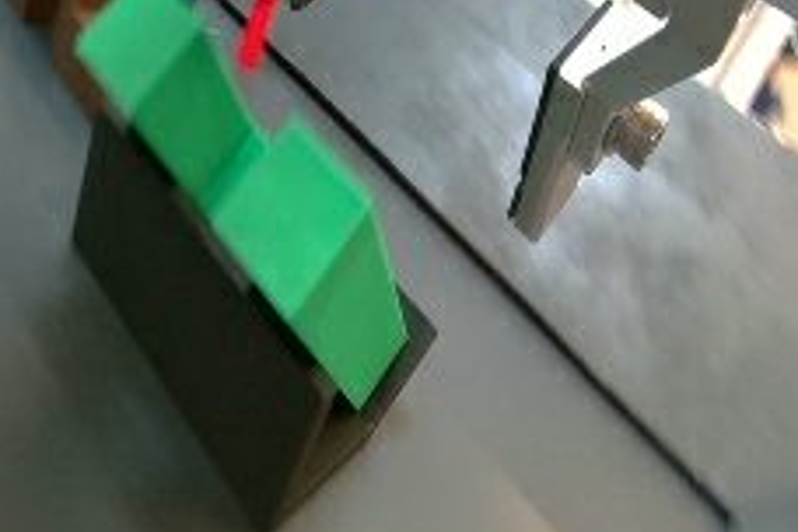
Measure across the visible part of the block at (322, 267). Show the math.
Actual size ~ 3.1 cm
Endpoints: (274, 307), (377, 224)
Size in the image = sqrt((377 - 274)**2 + (307 - 224)**2) = 132 px
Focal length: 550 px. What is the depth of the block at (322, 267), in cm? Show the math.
Distance = focal length * actual size / size in the image = 550 * 3.1 / 132 = 12.9 cm
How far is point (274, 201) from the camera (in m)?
0.14
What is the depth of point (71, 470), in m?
0.16
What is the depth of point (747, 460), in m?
0.32
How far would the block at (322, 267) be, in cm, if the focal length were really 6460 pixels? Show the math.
Distance = focal length * actual size / size in the image = 6460 * 3.1 / 132 = 151.7 cm
